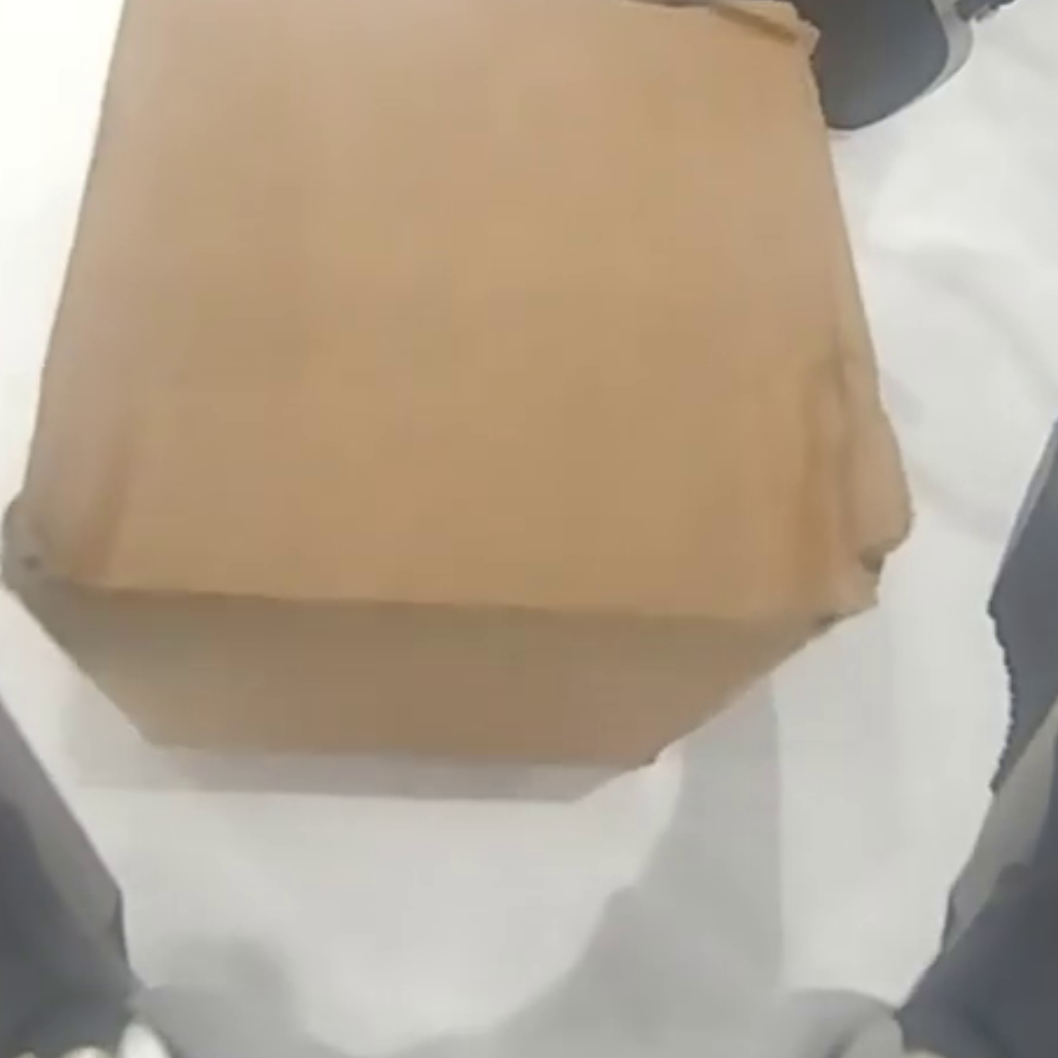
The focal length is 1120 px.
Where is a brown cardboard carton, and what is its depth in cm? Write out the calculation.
Location: (463, 414)
Opposite edges: (57, 321), (888, 431)
Span in pixels = sqrt((888 - 57)^2 + (431 - 321)^2) = 838 px
Real span ≈ 8.1 cm
Distance = focal length * real span / span in pixels = 1120 * 8.1 / 838 = 10.8 cm
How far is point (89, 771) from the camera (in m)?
0.161
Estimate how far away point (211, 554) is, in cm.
9.7
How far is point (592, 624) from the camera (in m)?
0.103
